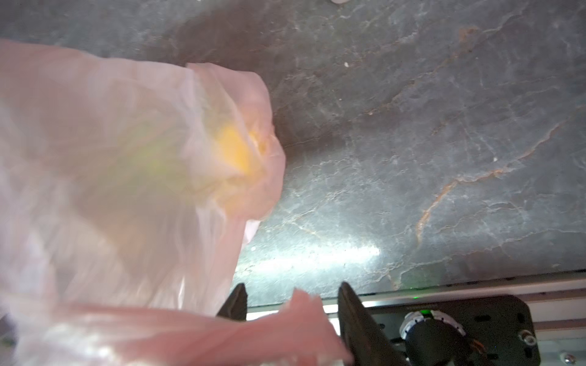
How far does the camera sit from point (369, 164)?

around 255 millimetres

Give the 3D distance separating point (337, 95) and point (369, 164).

around 91 millimetres

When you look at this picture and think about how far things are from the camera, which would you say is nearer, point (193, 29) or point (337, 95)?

point (337, 95)

